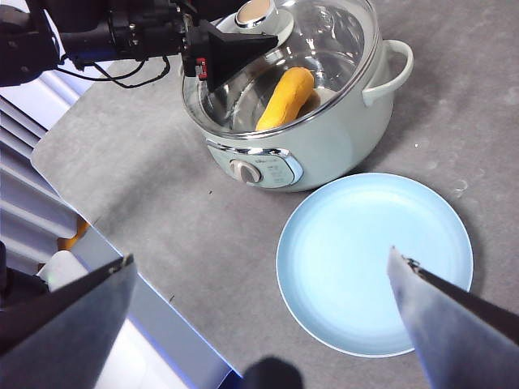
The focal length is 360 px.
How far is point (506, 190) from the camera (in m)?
0.39
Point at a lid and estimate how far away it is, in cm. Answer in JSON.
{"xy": [332, 38], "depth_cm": 47.4}
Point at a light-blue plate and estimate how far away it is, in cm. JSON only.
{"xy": [337, 237], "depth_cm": 42.9}
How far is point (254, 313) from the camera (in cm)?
42.8
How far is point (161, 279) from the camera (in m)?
0.50
